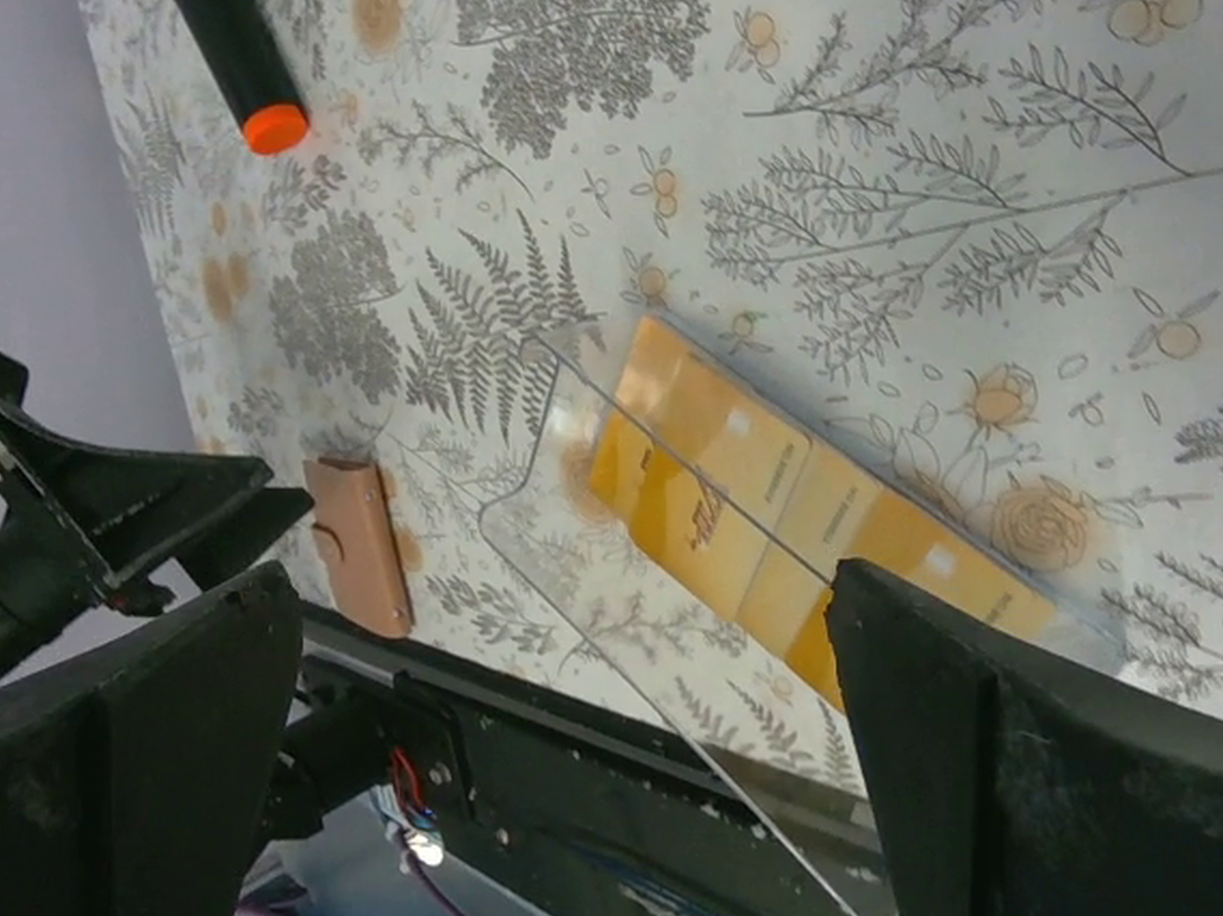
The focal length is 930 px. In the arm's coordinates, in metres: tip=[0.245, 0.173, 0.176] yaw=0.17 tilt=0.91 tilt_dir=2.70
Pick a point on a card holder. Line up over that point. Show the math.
Card holder: pixel (355, 540)
Going straight down, the gripper lands at: (1020, 357)
Gap right in the picture ≈ -0.354 m
Gap up in the picture ≈ -0.187 m
Picture right, in the arm's axes = (cos(yaw), sin(yaw)) = (cos(0.17), sin(0.17)) = (0.986, 0.169)
Picture up, in the arm's axes = (-sin(yaw), cos(yaw)) = (-0.169, 0.986)
Move = gap right × picture right + gap up × picture up = -0.354 × (0.986, 0.169) + (-0.187) × (-0.169, 0.986) = (-0.317, -0.244) m
New position = tip + move = (0.245, 0.173) + (-0.317, -0.244) = (-0.072, -0.071) m
Length of the move = √((-0.317)² + (-0.244)²) = 0.400 m
Lined up before the move (within 0.02 m)? 0.400 ≥ 0.02, so no
